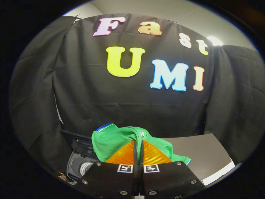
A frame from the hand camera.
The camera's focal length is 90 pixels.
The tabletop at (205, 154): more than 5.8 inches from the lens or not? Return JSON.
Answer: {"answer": true}
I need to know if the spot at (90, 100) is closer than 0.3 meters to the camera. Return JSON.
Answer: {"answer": false}
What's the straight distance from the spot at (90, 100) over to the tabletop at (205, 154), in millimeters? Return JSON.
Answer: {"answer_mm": 868}
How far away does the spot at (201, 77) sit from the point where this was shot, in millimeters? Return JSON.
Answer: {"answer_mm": 727}
